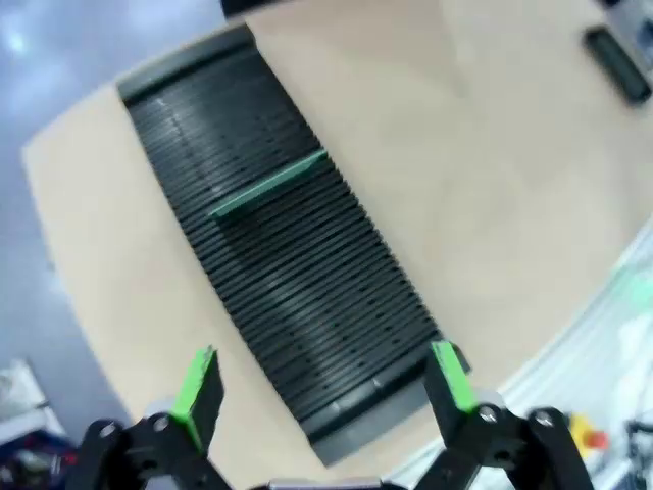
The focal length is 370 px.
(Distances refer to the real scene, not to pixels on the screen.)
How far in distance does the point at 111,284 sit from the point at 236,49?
0.314 m

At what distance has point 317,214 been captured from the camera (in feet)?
1.274

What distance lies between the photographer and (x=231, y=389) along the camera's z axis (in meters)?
0.349

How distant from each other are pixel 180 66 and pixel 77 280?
0.914 ft

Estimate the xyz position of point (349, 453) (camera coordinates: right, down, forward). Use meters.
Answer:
(0.023, 0.198, 0.323)

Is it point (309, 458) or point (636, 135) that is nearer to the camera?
point (309, 458)

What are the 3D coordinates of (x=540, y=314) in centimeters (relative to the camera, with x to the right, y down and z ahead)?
(28.0, 8.4, 42.4)

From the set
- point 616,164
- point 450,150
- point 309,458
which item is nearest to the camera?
point 309,458

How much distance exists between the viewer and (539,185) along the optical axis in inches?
18.11

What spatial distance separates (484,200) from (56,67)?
196.5 cm

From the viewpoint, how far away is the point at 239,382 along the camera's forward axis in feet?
1.152

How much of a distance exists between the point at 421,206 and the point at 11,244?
1.614 m

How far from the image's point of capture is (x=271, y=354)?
1.169ft

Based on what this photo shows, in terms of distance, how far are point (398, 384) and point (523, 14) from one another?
0.695 metres

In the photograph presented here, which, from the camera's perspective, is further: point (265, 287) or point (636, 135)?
point (636, 135)

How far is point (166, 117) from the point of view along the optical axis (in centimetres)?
38.6

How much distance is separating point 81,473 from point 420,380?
0.326 meters

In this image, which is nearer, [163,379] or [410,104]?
[163,379]

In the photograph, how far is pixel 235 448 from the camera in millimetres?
341

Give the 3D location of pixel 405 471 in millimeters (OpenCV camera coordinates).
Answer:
(93, 258, 373)

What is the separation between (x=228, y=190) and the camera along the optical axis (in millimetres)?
382

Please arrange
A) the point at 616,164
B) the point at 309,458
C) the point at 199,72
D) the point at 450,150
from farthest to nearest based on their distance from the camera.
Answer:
1. the point at 616,164
2. the point at 450,150
3. the point at 199,72
4. the point at 309,458

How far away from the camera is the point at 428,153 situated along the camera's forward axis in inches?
17.45
